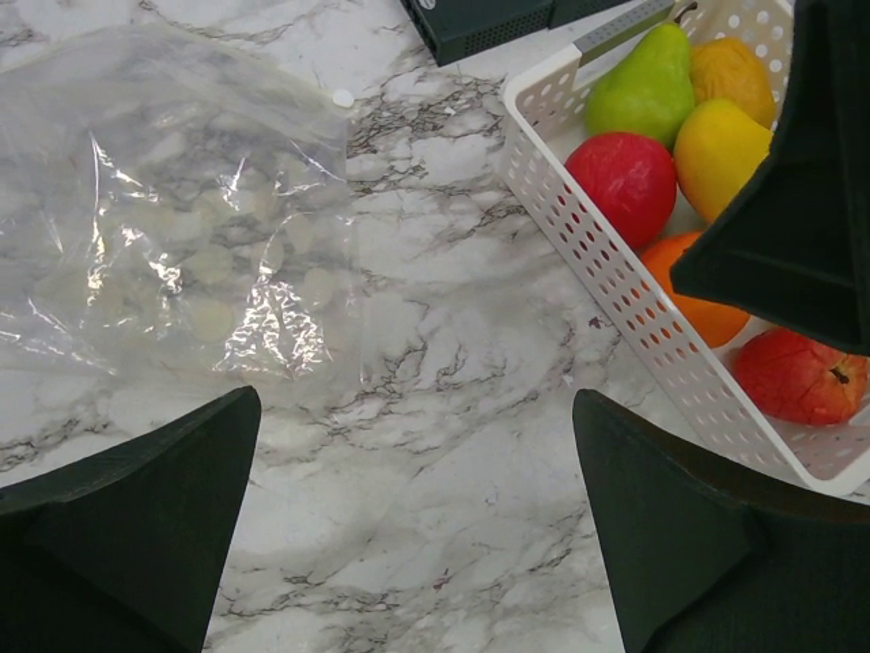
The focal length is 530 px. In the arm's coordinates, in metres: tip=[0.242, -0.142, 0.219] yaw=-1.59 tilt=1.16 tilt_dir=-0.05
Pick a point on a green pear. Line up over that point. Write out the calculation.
Green pear: pixel (645, 98)
Where the gripper would land: (407, 451)
Offset right in the picture: about 0.150 m
Offset up in the picture: about 0.218 m
Picture right, in the arm's axes = (cos(yaw), sin(yaw)) = (cos(-1.59), sin(-1.59)) = (-0.019, -1.000)
Picture up, in the arm's axes = (-sin(yaw), cos(yaw)) = (1.000, -0.019)
Move = offset right * picture right + offset up * picture up = 0.150 * (-0.019, -1.000) + 0.218 * (1.000, -0.019) = (0.215, -0.154) m
New position = tip + move = (0.242, -0.142) + (0.215, -0.154) = (0.457, -0.296) m
Length of the move = sqrt(0.215^2 + (-0.154)^2) = 0.264 m
Lined up before moving (within 0.02 m)? 0.264 >= 0.02, so no
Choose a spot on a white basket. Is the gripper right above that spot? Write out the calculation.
White basket: pixel (825, 461)
Where the gripper would land: (407, 451)
Offset right in the picture: about 0.232 m
Offset up in the picture: about -0.012 m
Picture right, in the arm's axes = (cos(yaw), sin(yaw)) = (cos(-1.59), sin(-1.59)) = (-0.019, -1.000)
Picture up, in the arm's axes = (-sin(yaw), cos(yaw)) = (1.000, -0.019)
Move = offset right * picture right + offset up * picture up = 0.232 * (-0.019, -1.000) + (-0.012) * (1.000, -0.019) = (-0.016, -0.232) m
New position = tip + move = (0.242, -0.142) + (-0.016, -0.232) = (0.226, -0.374) m
Length of the move = sqrt((-0.016)^2 + (-0.232)^2) = 0.233 m
Lined up (within 0.02 m)? 0.233 >= 0.02, so no
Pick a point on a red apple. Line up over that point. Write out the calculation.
Red apple: pixel (627, 173)
Where the gripper would land: (407, 451)
Offset right in the picture: about 0.129 m
Offset up in the picture: about 0.158 m
Picture right, in the arm's axes = (cos(yaw), sin(yaw)) = (cos(-1.59), sin(-1.59)) = (-0.019, -1.000)
Picture up, in the arm's axes = (-sin(yaw), cos(yaw)) = (1.000, -0.019)
Move = offset right * picture right + offset up * picture up = 0.129 * (-0.019, -1.000) + 0.158 * (1.000, -0.019) = (0.156, -0.132) m
New position = tip + move = (0.242, -0.142) + (0.156, -0.132) = (0.398, -0.274) m
Length of the move = sqrt(0.156^2 + (-0.132)^2) = 0.204 m
Lined up before moving (within 0.02 m)? 0.204 >= 0.02, so no
